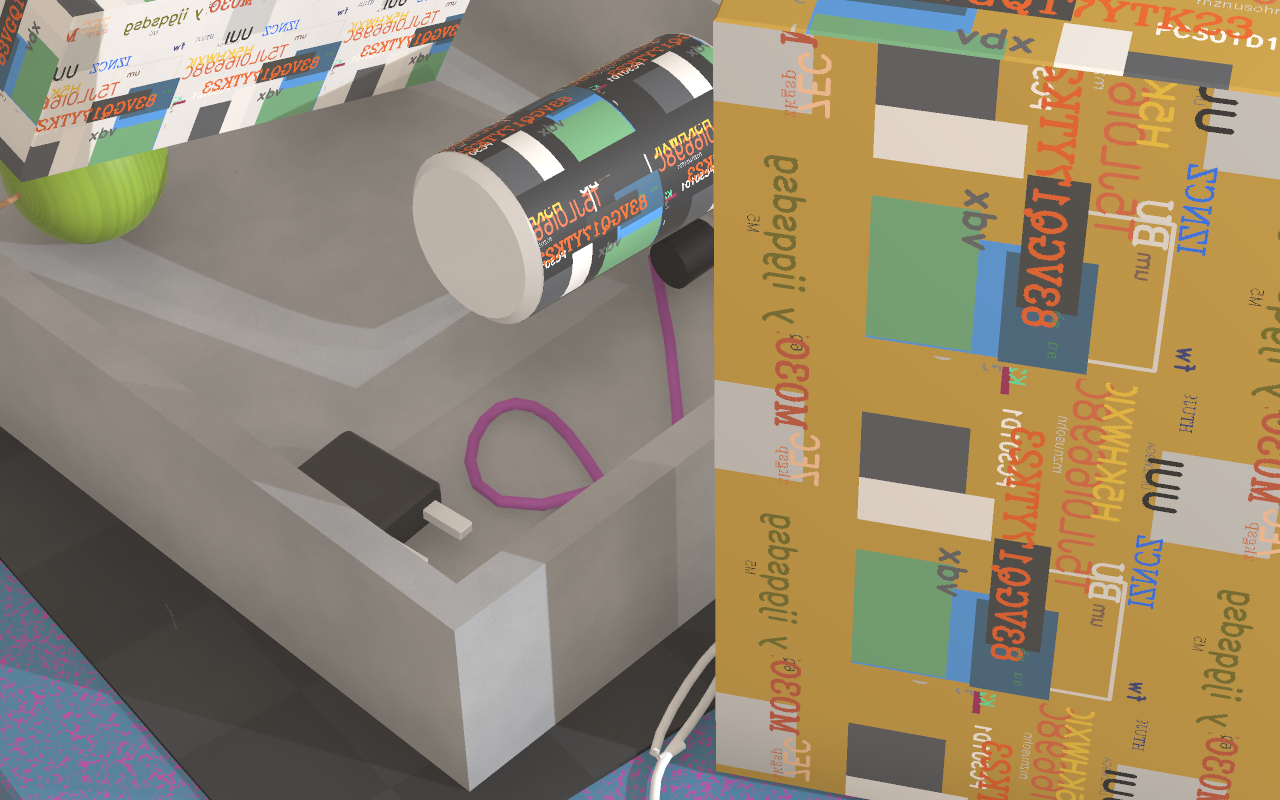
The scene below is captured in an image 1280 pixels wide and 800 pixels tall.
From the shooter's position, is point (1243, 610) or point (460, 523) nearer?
point (1243, 610)

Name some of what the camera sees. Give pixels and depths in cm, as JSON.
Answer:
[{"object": "cap", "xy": [684, 254], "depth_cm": 106.8}]

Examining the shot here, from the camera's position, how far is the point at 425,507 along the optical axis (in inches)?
38.96

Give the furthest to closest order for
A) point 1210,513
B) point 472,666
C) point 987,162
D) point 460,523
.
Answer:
point 460,523 → point 472,666 → point 1210,513 → point 987,162

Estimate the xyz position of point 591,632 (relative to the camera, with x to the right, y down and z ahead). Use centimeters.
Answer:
(-1.5, 7.4, 92.4)

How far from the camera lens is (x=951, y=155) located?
0.730 m

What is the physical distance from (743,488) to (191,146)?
406mm

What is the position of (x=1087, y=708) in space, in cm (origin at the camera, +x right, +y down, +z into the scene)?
(13.2, 9.1, 85.5)

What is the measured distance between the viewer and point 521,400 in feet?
3.398

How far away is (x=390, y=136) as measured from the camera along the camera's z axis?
1156 millimetres

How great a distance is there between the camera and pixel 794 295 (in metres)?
0.775

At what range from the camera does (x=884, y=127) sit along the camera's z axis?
72.9 cm

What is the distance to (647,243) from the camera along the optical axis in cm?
104.7

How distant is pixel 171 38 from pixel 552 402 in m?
0.186

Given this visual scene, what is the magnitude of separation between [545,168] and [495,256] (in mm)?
35

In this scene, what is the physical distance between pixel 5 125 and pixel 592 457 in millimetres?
236

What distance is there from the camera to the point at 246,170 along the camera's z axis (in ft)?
3.747

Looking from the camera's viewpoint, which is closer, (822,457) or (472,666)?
(822,457)
